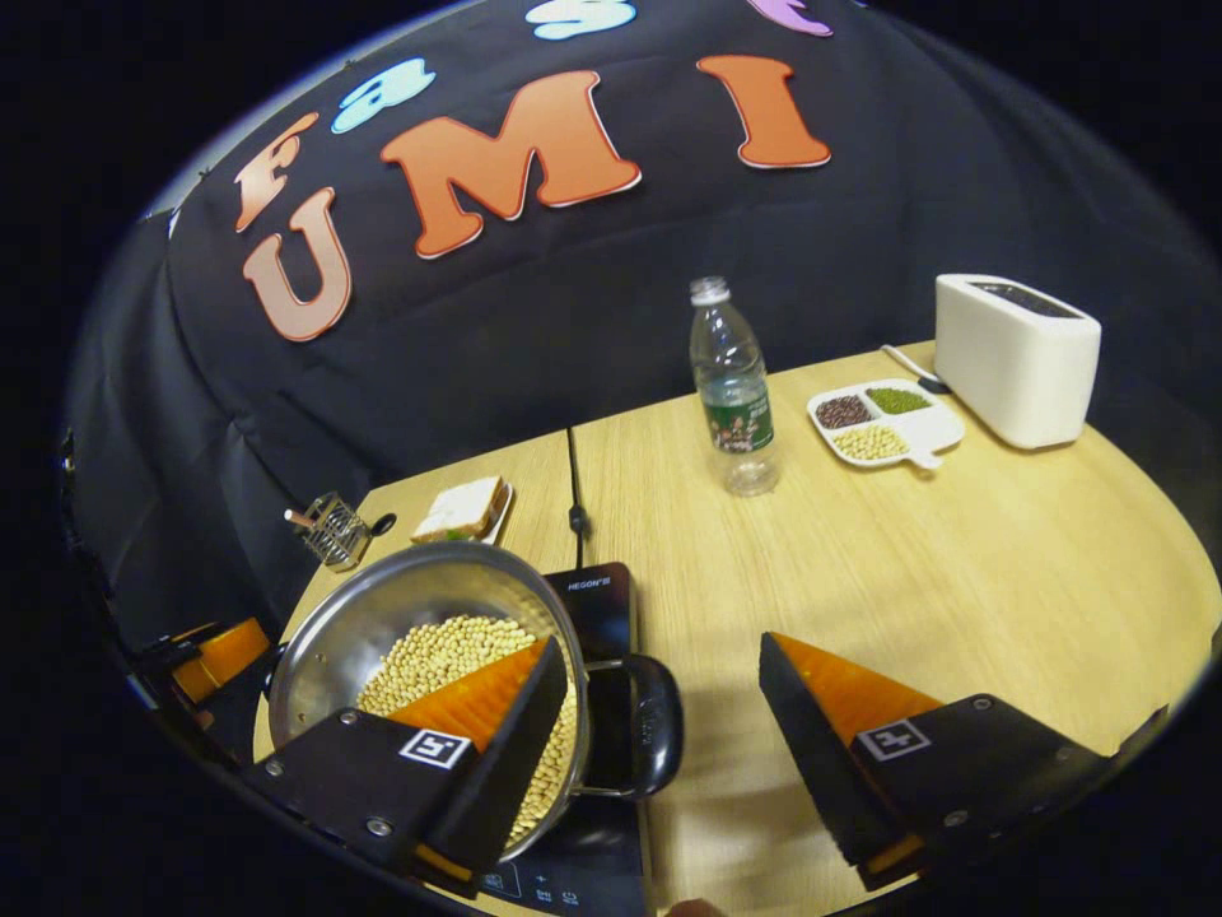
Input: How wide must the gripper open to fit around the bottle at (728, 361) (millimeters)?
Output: ~57 millimeters.
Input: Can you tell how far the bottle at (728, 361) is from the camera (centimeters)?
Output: ~30.1 centimeters.
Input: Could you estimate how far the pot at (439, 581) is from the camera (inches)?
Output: ~9.6 inches.
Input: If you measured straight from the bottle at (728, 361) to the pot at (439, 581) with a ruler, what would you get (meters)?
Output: ~0.282 meters.
